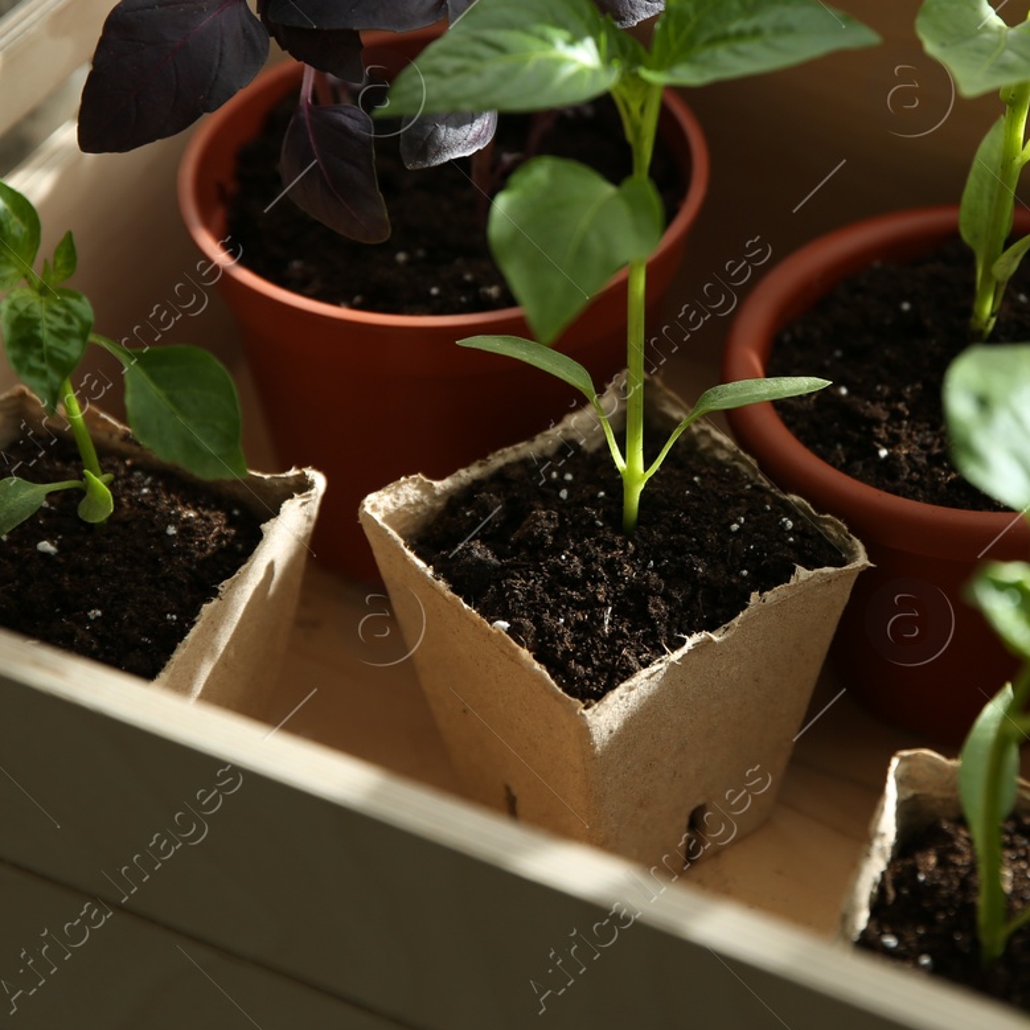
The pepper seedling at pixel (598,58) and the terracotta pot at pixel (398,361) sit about 15.2 cm from each other.
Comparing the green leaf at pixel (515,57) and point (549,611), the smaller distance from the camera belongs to the green leaf at pixel (515,57).
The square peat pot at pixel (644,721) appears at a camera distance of 58.6 cm.
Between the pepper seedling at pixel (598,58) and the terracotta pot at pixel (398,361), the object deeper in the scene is the terracotta pot.
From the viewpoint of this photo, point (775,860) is 64.8 cm away.
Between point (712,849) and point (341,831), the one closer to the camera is point (341,831).
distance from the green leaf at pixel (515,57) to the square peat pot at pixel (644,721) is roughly 16.0 cm
